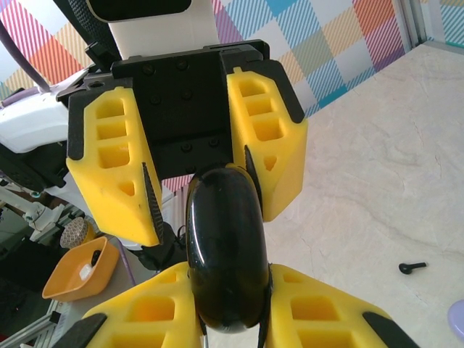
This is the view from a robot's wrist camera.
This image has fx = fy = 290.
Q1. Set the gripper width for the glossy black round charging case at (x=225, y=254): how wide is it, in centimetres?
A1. about 1.9 cm

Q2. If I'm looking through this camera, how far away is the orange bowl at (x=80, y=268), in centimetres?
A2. about 90.0 cm

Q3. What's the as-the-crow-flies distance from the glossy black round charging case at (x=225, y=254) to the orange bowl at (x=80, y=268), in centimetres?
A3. about 100.0 cm

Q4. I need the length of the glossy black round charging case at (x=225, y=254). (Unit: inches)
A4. about 1.6 in

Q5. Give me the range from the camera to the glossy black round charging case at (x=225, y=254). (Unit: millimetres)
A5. about 65 mm

